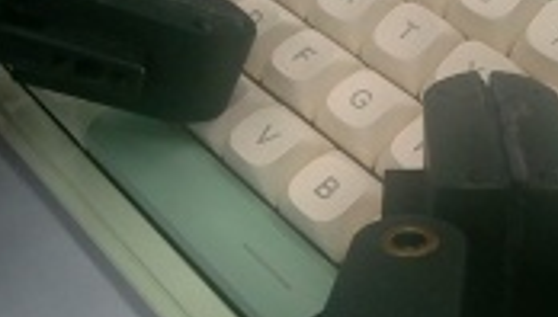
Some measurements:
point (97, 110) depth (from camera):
16.9 centimetres
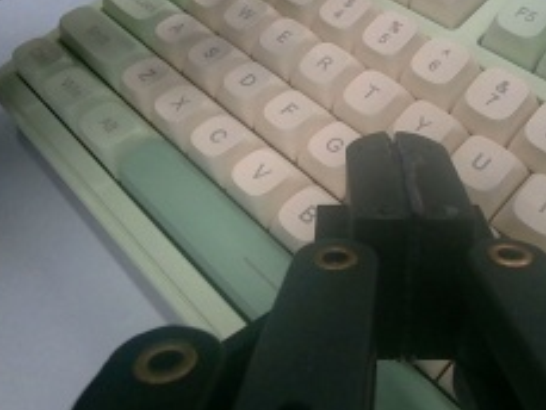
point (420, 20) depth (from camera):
15.6 centimetres
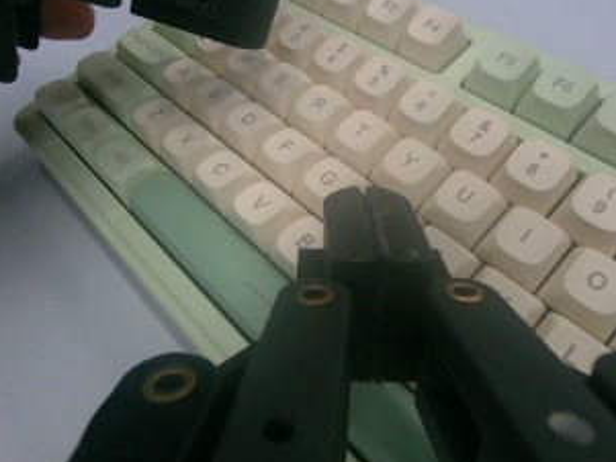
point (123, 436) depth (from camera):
4.6 centimetres
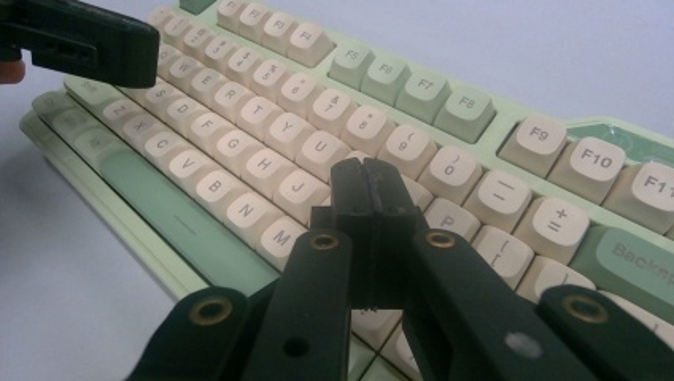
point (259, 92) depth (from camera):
16.4 centimetres
